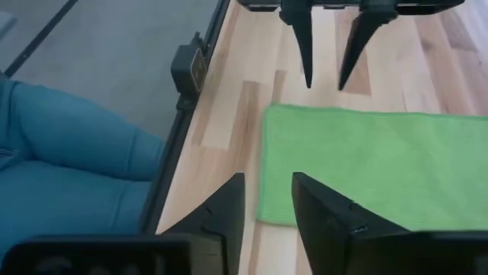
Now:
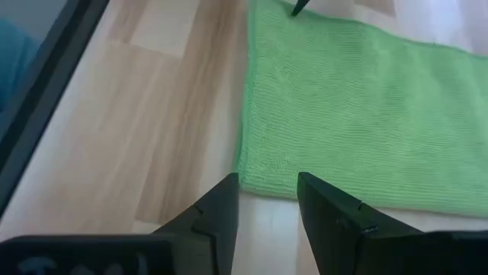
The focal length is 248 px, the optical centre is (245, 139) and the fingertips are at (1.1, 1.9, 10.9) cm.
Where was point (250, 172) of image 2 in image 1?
[265, 211]
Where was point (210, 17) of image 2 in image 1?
[242, 122]
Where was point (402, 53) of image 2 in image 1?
[371, 123]
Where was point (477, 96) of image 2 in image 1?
[437, 146]
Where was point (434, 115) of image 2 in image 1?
[396, 165]
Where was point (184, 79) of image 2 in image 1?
[229, 162]
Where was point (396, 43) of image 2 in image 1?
[366, 117]
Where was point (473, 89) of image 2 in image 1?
[432, 141]
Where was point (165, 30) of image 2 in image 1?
[218, 135]
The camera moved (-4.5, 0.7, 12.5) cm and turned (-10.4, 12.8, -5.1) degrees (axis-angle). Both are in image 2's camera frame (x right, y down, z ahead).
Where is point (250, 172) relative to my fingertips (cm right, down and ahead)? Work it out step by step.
Match in image 1: (265, 211)
Lens distortion: small
Corrected for the turn = (265, 211) rotated by (10.4, -12.8, 5.1) degrees = (205, 163)
Parallax in x = 205 - 250 = -45 px
Pixels from centre = 205 - 245 = -40 px
Depth = (focal length * move right - pixels from centre * move ahead) / parallax = (248 * (-4.5) - (-40) * 12.5) / (-45) = (-1116 - (-500)) / (-45) = -616 / (-45) = 13.7 cm
Right of the camera = (x - centre x) * depth / focal length = (250 - 245) * 13.7 / 248 = 0.3 cm
Down from the camera = (y - centre y) * depth / focal length = (172 - 139) * 13.7 / 248 = 1.8 cm
From the fingertips = (right, down, depth) - fingertips = (0.3, 1.8, 13.7) - (1.1, 1.9, 10.9) = (-0.8, -0.1, 2.8) cm
Between the fingers? no
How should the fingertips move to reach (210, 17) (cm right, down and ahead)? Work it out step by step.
Match in image 1: (242, 122)
Lens distortion: small
Corrected for the turn = (242, 122) rotated by (10.4, -12.8, 5.1) degrees = (188, 72)
Parallax in y = 72 - 17 = 55 px
Pixels from centre = 72 - 139 = -67 px
Depth = (focal length * move down - pixels from centre * move ahead) / parallax = (248 * 0.7 - (-67) * 12.5) / 55 = (173.6 - (-837.5)) / 55 = 1011.1 / 55 = 18.4 cm
Right of the camera = (x - centre x) * depth / focal length = (210 - 245) * 18.4 / 248 = -2.6 cm
Down from the camera = (y - centre y) * depth / focal length = (17 - 139) * 18.4 / 248 = -9.1 cm
From the fingertips = (right, down, depth) - fingertips = (-2.6, -9.1, 18.4) - (1.1, 1.9, 10.9) = (-3.7, -11.0, 7.5) cm
Between the fingers? no
